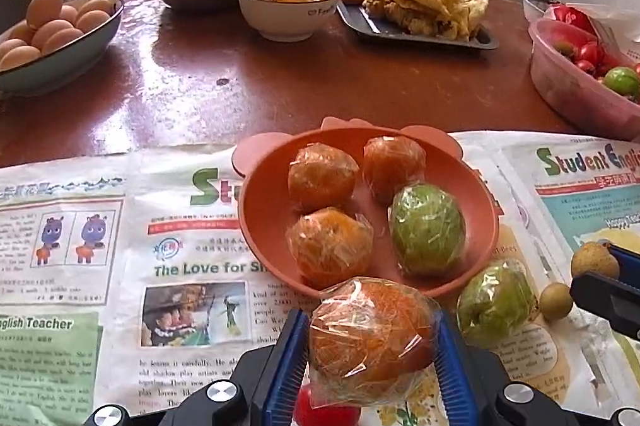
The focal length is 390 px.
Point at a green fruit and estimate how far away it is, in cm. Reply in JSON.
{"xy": [425, 218], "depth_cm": 21.0}
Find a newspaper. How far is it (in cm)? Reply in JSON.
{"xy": [47, 292], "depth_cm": 17.4}
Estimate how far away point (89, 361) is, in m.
0.159
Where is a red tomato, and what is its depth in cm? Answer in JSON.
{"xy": [328, 423], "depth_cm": 15.2}
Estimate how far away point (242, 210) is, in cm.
20.4
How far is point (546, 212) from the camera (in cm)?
28.7
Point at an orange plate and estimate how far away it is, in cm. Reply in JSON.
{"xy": [268, 213], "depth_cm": 22.3}
